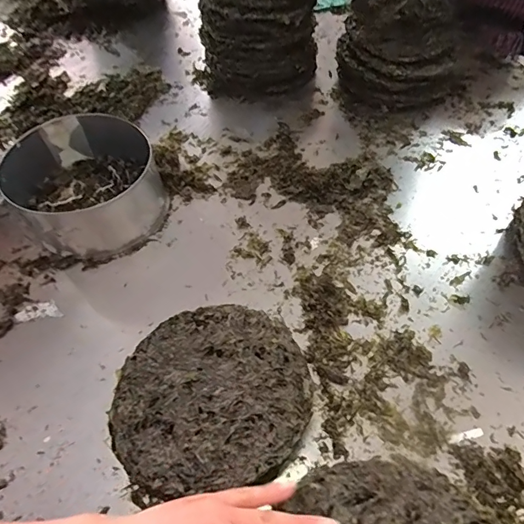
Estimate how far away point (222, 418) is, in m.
0.438
